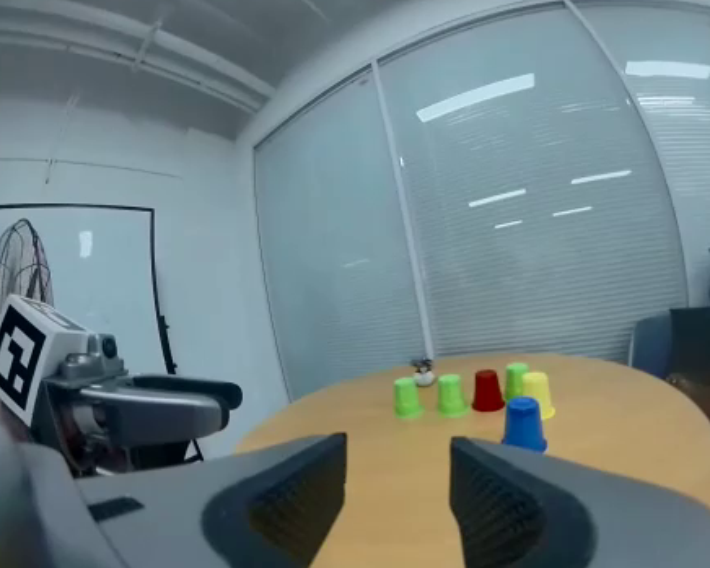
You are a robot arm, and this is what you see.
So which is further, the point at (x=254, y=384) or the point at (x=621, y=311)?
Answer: The point at (x=254, y=384) is more distant.
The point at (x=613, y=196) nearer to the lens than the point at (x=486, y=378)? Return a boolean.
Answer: False
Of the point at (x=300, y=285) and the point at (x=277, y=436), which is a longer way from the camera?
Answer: The point at (x=300, y=285), I'd say.
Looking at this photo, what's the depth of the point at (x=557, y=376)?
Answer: Maybe 0.477 m.
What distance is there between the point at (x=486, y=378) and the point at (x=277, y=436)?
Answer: Best guess: 0.487 m.
